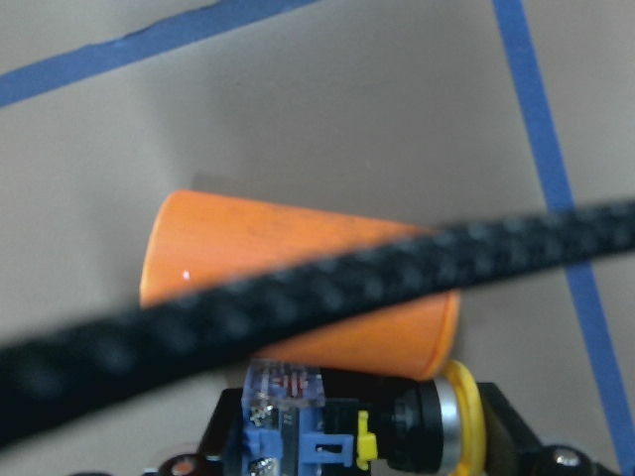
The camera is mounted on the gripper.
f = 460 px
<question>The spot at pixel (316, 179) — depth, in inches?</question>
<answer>About 6.2 in.</answer>
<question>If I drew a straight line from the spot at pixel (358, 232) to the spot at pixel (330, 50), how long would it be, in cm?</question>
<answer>It comes to 6.9 cm.</answer>
